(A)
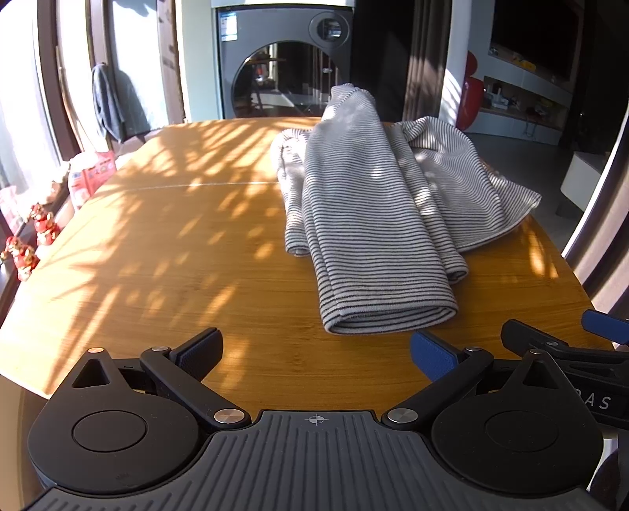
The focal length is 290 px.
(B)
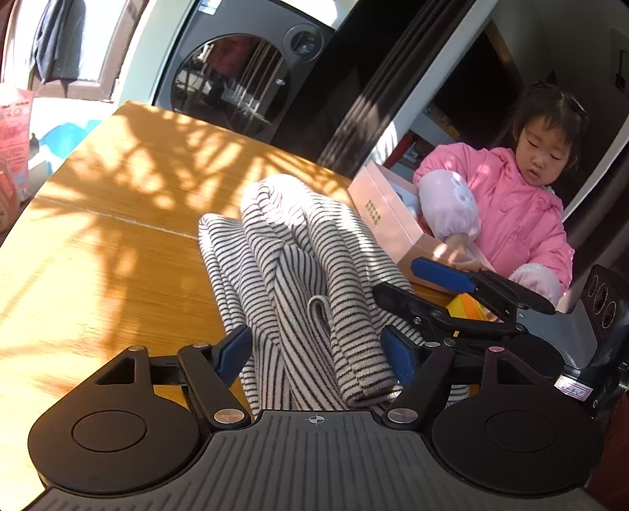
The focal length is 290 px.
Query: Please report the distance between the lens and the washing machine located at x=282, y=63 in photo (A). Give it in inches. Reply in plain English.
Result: The washing machine located at x=282, y=63 in photo (A) has a depth from the camera of 42.9 inches.
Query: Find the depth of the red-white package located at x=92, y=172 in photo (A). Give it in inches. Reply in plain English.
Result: The red-white package located at x=92, y=172 in photo (A) is at a depth of 33.4 inches.
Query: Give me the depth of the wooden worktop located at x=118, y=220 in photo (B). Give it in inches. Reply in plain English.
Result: The camera is separated from the wooden worktop located at x=118, y=220 in photo (B) by 7.6 inches.
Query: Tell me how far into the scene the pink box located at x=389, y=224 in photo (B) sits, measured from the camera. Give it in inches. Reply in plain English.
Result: The range from the camera to the pink box located at x=389, y=224 in photo (B) is 14.9 inches.
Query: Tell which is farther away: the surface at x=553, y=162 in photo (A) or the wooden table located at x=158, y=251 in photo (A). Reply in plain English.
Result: Of the surface at x=553, y=162 in photo (A) and the wooden table located at x=158, y=251 in photo (A), the more distant from the viewpoint is the surface at x=553, y=162 in photo (A).
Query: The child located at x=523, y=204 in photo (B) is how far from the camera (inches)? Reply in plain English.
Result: From the lens, the child located at x=523, y=204 in photo (B) is about 19.0 inches away.
